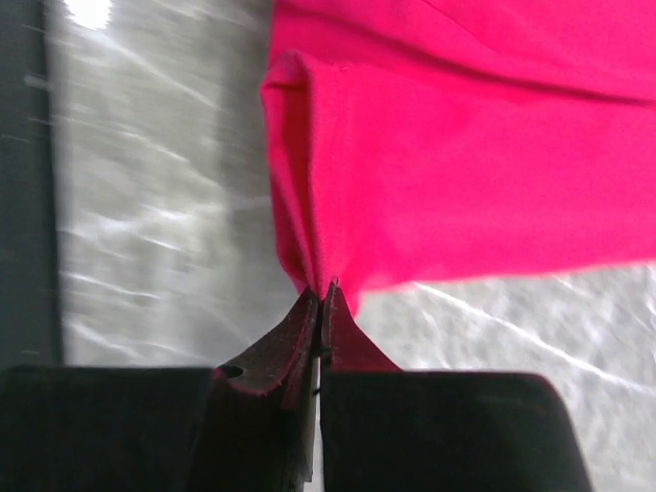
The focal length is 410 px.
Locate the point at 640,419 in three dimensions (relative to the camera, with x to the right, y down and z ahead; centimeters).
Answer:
(25.8, 14.3, 32.9)

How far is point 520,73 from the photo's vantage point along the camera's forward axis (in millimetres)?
182

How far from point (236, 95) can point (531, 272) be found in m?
0.187

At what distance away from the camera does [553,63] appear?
7.33 inches

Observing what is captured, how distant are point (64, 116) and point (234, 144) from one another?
2.34 inches

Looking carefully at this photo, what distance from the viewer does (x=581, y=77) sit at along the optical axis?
19.2 cm

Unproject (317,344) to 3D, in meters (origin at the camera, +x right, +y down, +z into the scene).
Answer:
(-0.002, 0.023, 0.096)

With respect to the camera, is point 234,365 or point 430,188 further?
point 430,188

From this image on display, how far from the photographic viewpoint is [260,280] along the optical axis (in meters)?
0.189

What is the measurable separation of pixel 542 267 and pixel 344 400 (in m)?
0.238

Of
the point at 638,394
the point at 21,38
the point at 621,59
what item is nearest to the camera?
the point at 21,38

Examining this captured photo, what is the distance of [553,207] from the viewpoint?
21.6cm

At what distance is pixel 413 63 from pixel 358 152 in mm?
45

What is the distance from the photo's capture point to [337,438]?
0.031 metres

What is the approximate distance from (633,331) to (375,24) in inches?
11.12

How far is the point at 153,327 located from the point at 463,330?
0.165m

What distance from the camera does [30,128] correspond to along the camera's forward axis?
0.471ft

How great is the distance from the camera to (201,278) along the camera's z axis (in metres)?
0.180

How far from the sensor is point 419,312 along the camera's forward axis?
0.222 metres

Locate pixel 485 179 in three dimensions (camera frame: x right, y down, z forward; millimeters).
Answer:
(77, -32, 198)

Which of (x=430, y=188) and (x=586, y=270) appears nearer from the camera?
(x=430, y=188)

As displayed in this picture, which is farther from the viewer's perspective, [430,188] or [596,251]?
[596,251]

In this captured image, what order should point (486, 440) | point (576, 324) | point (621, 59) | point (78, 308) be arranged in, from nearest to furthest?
point (486, 440) → point (78, 308) → point (621, 59) → point (576, 324)
